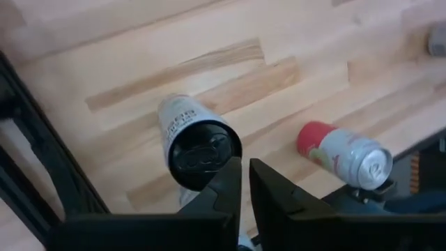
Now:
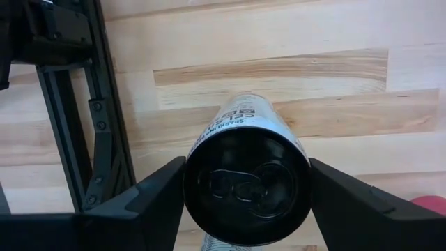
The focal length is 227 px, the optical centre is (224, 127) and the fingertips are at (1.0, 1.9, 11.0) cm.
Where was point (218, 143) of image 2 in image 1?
[182, 137]
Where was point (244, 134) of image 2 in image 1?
[194, 127]
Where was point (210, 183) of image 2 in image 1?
[186, 162]
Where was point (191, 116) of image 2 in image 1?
[134, 126]
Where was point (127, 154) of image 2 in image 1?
[87, 181]
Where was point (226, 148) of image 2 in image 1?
[187, 139]
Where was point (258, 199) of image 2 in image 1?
[214, 159]
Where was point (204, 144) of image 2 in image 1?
[175, 141]
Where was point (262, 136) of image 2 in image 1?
[204, 124]
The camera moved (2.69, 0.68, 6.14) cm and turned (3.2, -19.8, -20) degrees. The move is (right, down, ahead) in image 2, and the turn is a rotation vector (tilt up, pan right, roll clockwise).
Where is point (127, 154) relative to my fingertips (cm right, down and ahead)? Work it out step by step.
In image 1: (87, 181)
Lens distortion: small
With the camera's turn undone = (87, 181) rotated by (-3.2, 19.8, 20) degrees = (166, 155)
Parallax in x = 166 - 127 = 39 px
Pixels from centre = 166 - 224 = -58 px
Depth = (focal length * move right - pixels from centre * move ahead) / parallax = (227 * 2.69 - (-58) * 6.14) / 39 = (610.63 - (-356.12)) / 39 = 966.75 / 39 = 24.8 cm
Right of the camera = (x - centre x) * depth / focal length = (127 - 224) * 24.8 / 227 = -10.6 cm
Down from the camera = (y - centre y) * depth / focal length = (154 - 127) * 24.8 / 227 = 2.9 cm
From the fingertips = (right, down, depth) - fingertips = (-10.6, 2.9, 24.8) - (1.0, 1.9, 11.0) = (-11.6, 1.0, 13.8) cm
Would the fingertips close on that exact spot? no
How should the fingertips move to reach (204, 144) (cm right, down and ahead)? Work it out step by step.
In image 1: (175, 141)
Lens distortion: small
With the camera's turn undone = (175, 141) rotated by (-3.2, 19.8, 20) degrees = (249, 149)
Parallax in x = 249 - 204 = 45 px
Pixels from centre = 249 - 224 = 25 px
Depth = (focal length * move right - pixels from centre * move ahead) / parallax = (227 * 2.69 - 25 * 6.14) / 45 = (610.63 - 153.5) / 45 = 457.13 / 45 = 10.2 cm
Right of the camera = (x - centre x) * depth / focal length = (204 - 224) * 10.2 / 227 = -0.9 cm
Down from the camera = (y - centre y) * depth / focal length = (144 - 127) * 10.2 / 227 = 0.8 cm
From the fingertips = (right, down, depth) - fingertips = (-0.9, 0.8, 10.2) - (1.0, 1.9, 11.0) = (-1.9, -1.1, -0.8) cm
Would the fingertips close on that exact spot? maybe
